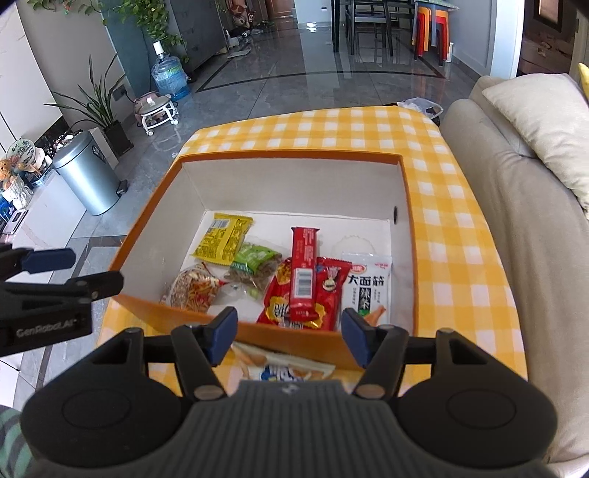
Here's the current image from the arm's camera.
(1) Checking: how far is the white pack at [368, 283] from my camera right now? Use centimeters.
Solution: 30.4 cm.
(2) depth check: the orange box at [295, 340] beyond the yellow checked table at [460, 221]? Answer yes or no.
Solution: No.
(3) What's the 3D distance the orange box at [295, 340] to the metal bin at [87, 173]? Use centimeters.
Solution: 130.4 cm.
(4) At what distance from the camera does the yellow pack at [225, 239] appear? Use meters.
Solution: 0.366 m.
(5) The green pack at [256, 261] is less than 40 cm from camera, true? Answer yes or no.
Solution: Yes.
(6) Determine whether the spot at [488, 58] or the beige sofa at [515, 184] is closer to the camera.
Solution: The beige sofa at [515, 184].
